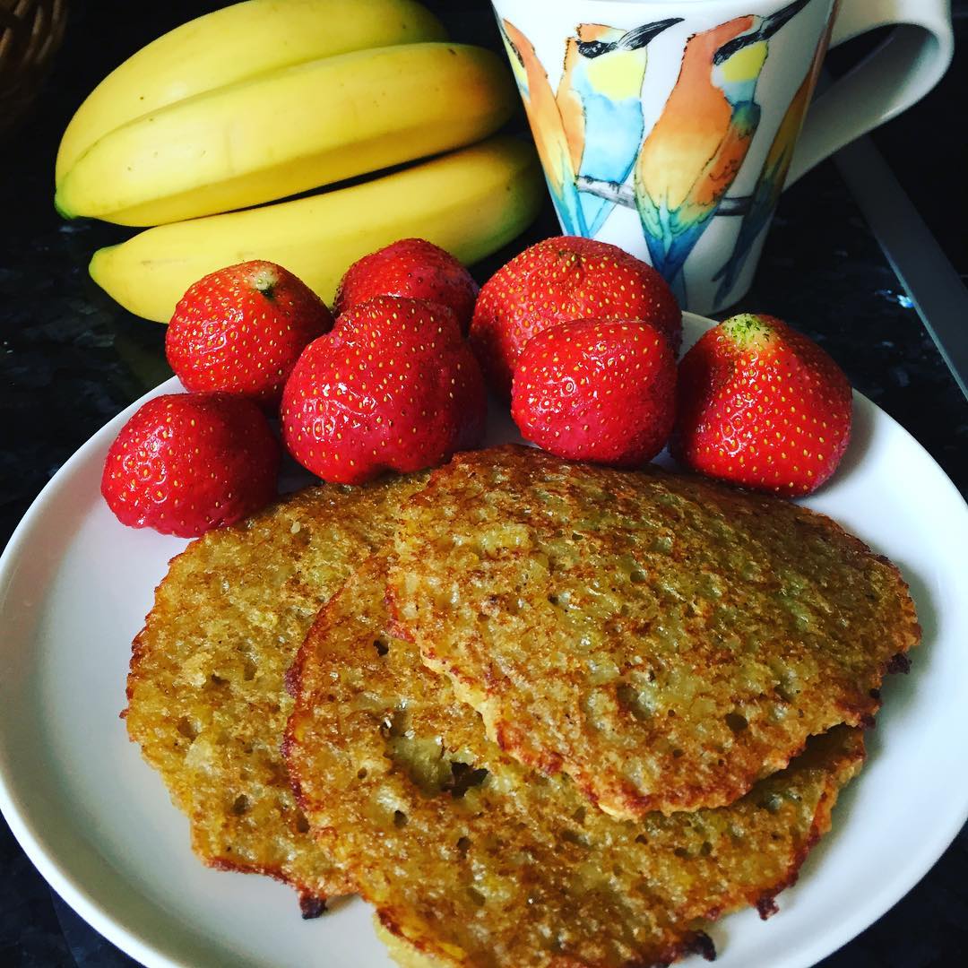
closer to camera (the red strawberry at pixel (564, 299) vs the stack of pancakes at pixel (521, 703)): stack of pancakes
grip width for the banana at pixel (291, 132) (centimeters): 3.5
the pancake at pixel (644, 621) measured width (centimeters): 7.5
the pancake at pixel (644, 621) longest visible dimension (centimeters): 11.4
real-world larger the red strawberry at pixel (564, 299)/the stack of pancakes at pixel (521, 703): stack of pancakes
